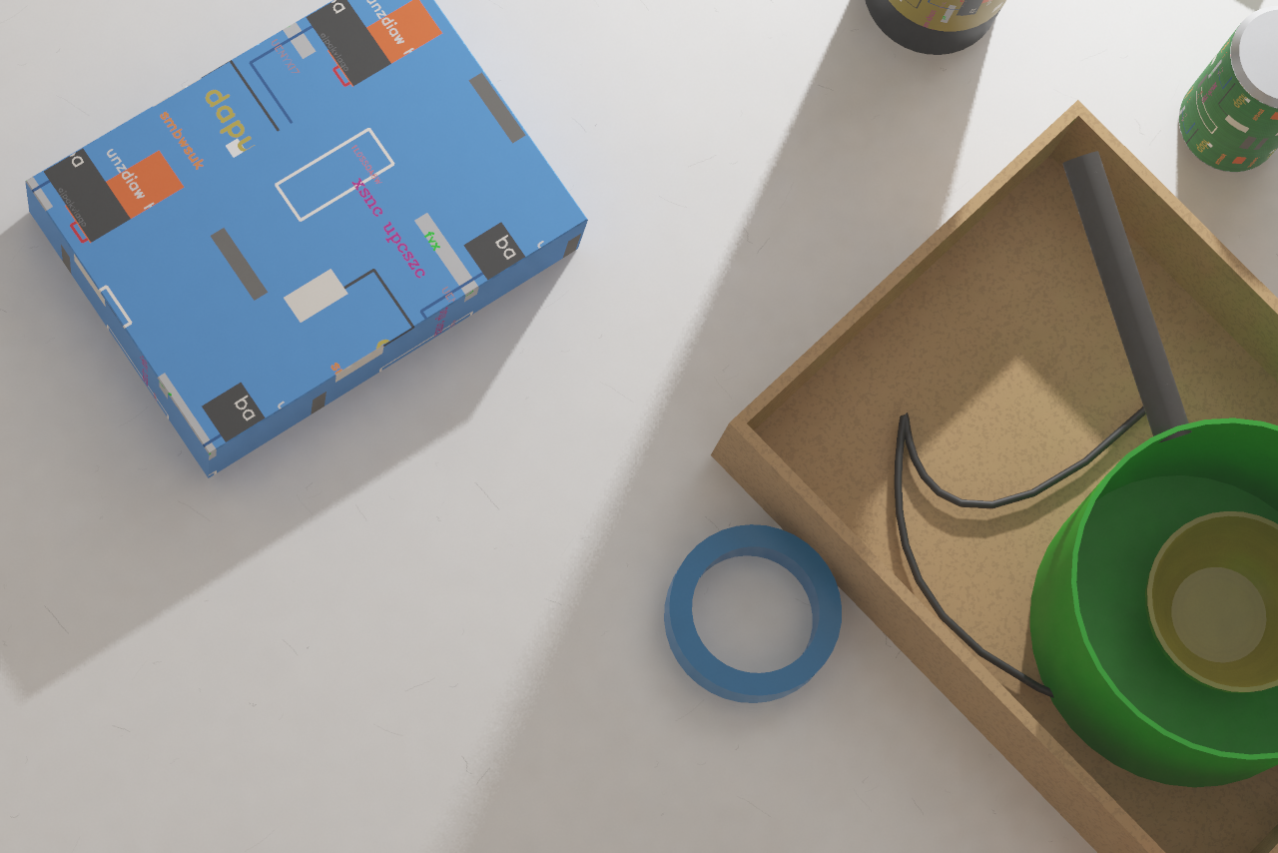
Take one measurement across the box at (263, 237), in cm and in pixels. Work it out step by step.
Physical size ≈ 27.0 cm
Opposite edges: (110, 333), (498, 92)
Size in pixels = √((498 - 110)² + (333 - 92)²) = 457 px
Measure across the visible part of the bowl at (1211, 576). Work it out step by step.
Physical size ≈ 10.4 cm
Opposite edges: (1211, 513), (1211, 688)
Size in pixels = 688 - 513 = 175 px
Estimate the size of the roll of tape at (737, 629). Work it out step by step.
Physical size ≈ 10.7 cm
Opposite edges: (693, 678), (812, 547)
Size in pixels = √((812 - 693)² + (678 - 547)²) = 177 px
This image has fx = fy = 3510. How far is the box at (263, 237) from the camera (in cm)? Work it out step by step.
Depth = focal length · physical size / size in pixels = 3510 · 27.0 / 457 = 207.4 cm
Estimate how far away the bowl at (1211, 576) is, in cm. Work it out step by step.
Depth = focal length · physical size / size in pixels = 3510 · 10.4 / 175 = 208.6 cm
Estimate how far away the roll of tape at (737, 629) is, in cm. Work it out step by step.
Depth = focal length · physical size / size in pixels = 3510 · 10.7 / 177 = 212.2 cm
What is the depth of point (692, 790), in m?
2.059
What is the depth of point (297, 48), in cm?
208.8
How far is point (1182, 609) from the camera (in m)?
2.114
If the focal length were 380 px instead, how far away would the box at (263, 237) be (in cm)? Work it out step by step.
Depth = focal length · physical size / size in pixels = 380 · 27.0 / 457 = 22.5 cm
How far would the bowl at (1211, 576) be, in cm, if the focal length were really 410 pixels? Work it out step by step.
Depth = focal length · physical size / size in pixels = 410 · 10.4 / 175 = 24.4 cm
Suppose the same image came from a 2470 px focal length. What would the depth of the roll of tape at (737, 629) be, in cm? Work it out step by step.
Depth = focal length · physical size / size in pixels = 2470 · 10.7 / 177 = 149.3 cm
